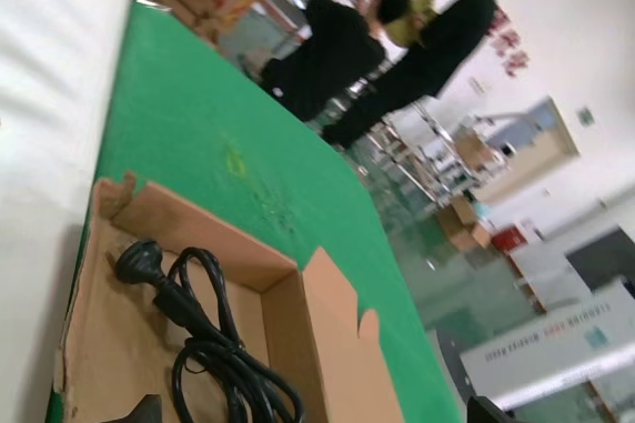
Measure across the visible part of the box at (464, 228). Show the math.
Real size ≈ 59.3 cm
Endpoints: (449, 205), (476, 246)
Apparent size = √((476 − 449)² + (246 − 205)²) = 49 px
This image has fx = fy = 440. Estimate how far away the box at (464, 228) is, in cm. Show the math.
Depth = focal length × real size / apparent size = 440 × 59.3 / 49 = 532.5 cm
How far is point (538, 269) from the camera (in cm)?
619.7
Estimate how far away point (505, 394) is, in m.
2.095
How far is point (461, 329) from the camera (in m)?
3.595
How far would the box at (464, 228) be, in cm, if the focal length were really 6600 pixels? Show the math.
Depth = focal length × real size / apparent size = 6600 × 59.3 / 49 = 7987.3 cm
